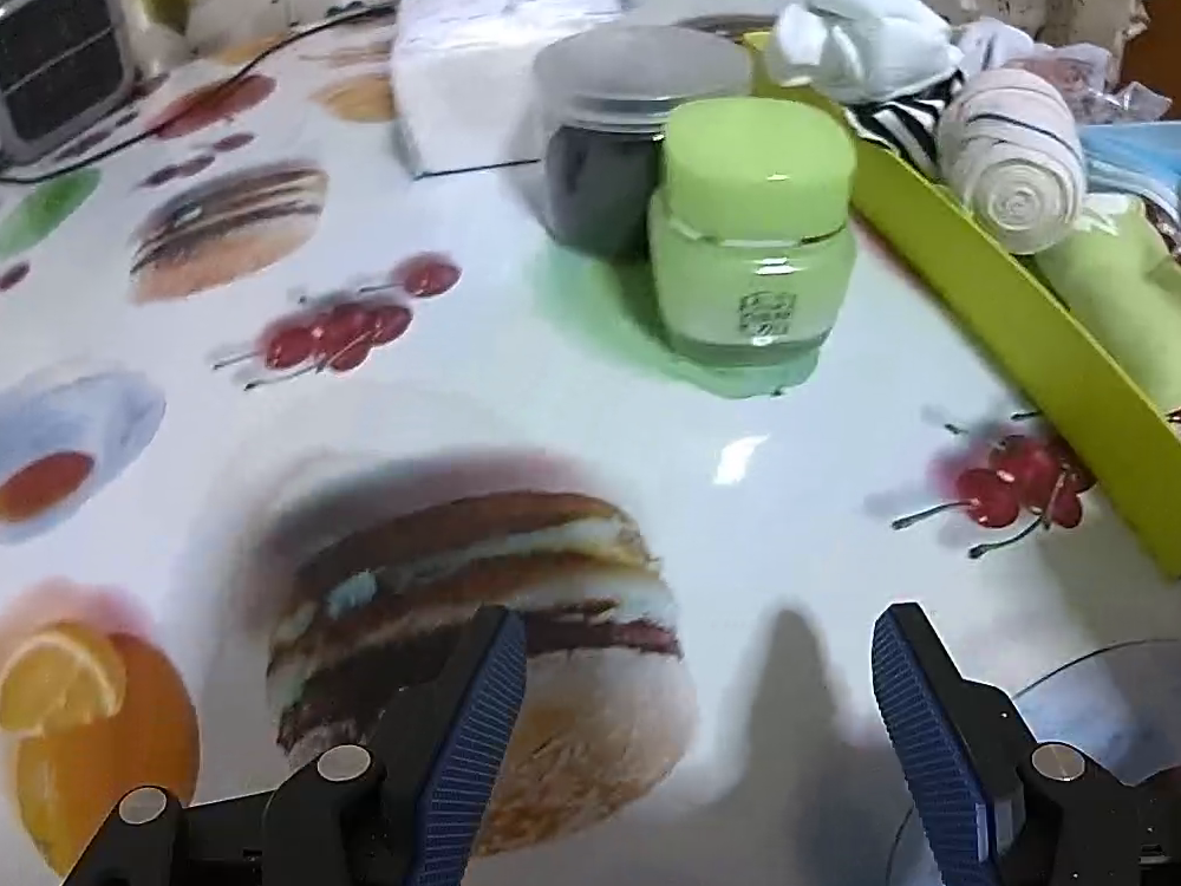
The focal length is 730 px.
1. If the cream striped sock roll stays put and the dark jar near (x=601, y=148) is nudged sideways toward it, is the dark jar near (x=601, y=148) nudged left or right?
right
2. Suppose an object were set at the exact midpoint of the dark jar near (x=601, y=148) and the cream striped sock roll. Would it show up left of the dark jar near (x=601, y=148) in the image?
no
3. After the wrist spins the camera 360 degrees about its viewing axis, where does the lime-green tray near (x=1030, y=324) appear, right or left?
right
